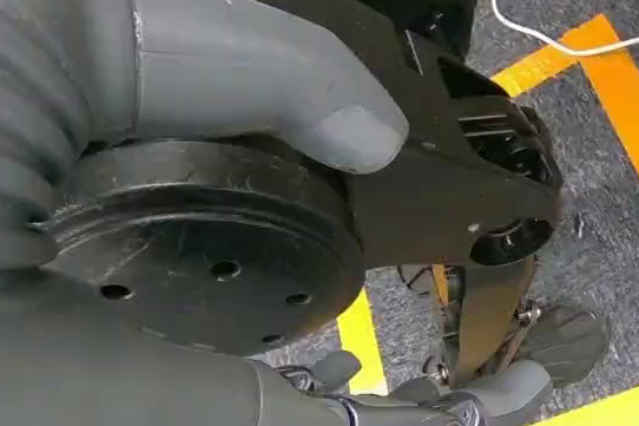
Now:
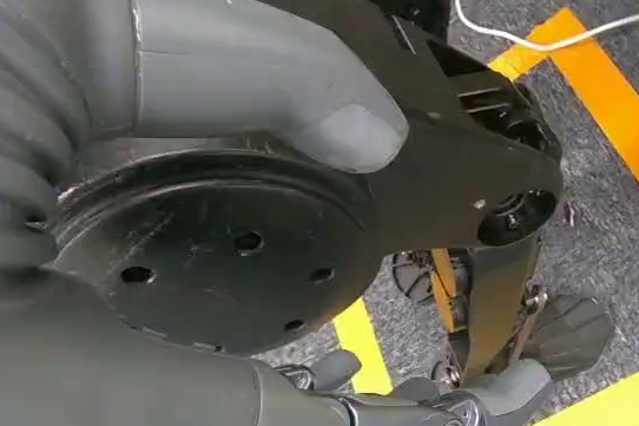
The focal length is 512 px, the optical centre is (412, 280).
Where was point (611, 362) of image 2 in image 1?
[601, 378]
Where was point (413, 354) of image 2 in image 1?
[408, 345]
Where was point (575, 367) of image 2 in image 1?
[565, 379]
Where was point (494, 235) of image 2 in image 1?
[488, 254]
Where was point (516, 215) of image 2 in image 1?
[513, 237]
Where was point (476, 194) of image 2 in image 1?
[470, 219]
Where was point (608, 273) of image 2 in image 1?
[610, 289]
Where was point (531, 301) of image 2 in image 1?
[523, 315]
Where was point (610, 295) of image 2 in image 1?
[608, 311]
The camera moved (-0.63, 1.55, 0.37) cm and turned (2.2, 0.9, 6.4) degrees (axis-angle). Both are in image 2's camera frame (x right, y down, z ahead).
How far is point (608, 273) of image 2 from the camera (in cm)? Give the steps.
Match in image 1: (610, 289)
Lens distortion: small
Without the rotation = (610, 289) rotated by (-2.2, -0.9, -6.4) degrees = (602, 287)
Disparity in y = 287 - 273 = 14 px
Pixels from centre = 287 - 280 = 7 px
Depth = (focal length * move down - pixels from centre * move ahead) / disparity = (512 * 1.55 - 7 * 0.37) / 14 = (793.6 - 2.59) / 14 = 791.01 / 14 = 56.5 cm
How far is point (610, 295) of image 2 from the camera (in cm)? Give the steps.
Match in image 1: (608, 311)
Lens distortion: small
Without the rotation = (608, 311) rotated by (-2.2, -0.9, -6.4) degrees = (603, 309)
Disparity in y = 309 - 295 = 14 px
Pixels from centre = 309 - 280 = 29 px
Depth = (focal length * move down - pixels from centre * move ahead) / disparity = (512 * 1.55 - 29 * 0.37) / 14 = (793.6 - 10.73) / 14 = 782.87 / 14 = 55.9 cm
